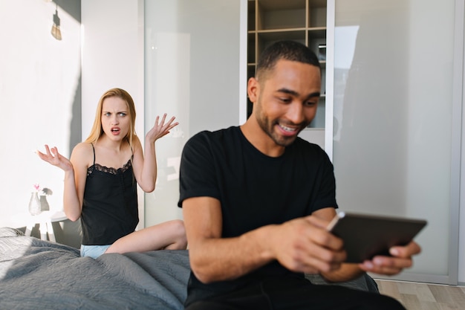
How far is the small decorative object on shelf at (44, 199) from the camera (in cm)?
357.4
